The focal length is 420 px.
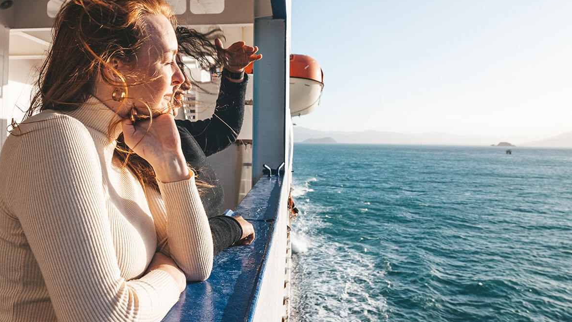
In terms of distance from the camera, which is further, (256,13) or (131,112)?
(256,13)

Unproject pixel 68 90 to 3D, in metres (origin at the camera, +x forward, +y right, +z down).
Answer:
(0.95, -0.53, -0.17)

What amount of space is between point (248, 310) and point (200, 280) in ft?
0.70

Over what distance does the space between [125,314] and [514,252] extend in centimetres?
2010

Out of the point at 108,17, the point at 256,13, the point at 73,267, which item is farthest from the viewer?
the point at 256,13

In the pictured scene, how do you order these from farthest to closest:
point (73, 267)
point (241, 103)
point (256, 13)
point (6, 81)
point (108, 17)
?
1. point (6, 81)
2. point (256, 13)
3. point (241, 103)
4. point (108, 17)
5. point (73, 267)

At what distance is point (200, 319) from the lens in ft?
3.46

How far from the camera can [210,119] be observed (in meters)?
2.42

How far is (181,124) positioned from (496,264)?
53.8ft

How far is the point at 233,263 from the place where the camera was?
5.11 ft

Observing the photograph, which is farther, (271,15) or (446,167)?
(446,167)

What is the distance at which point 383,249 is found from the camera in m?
15.8

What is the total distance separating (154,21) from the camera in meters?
1.03

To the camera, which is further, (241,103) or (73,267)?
(241,103)

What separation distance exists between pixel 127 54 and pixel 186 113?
750 cm

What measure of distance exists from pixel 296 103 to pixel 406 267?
801cm

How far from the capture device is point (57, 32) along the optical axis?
3.35ft

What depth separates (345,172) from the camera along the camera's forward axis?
189 feet

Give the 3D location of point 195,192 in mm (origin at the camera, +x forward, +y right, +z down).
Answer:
(1127, -252, 85)

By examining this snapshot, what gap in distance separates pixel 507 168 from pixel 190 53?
7934cm

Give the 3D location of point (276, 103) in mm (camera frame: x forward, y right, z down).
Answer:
(5033, -133, -705)

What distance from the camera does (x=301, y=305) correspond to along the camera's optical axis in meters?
9.09

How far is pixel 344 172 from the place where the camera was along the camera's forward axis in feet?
187
